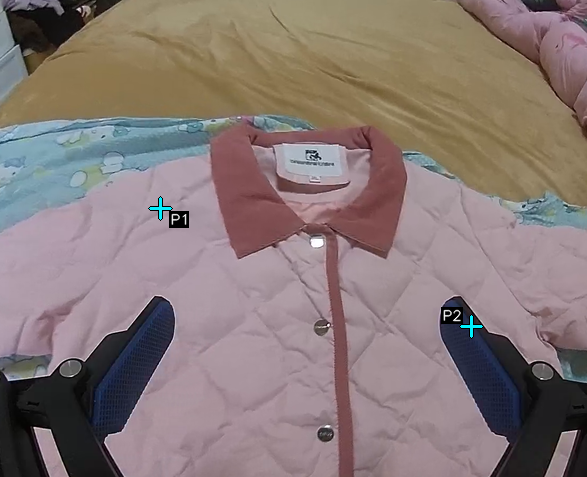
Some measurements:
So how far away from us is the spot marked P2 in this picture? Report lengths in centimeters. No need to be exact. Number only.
9
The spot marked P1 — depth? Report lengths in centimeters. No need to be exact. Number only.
34
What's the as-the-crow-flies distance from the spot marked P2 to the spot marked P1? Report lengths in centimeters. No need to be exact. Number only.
33
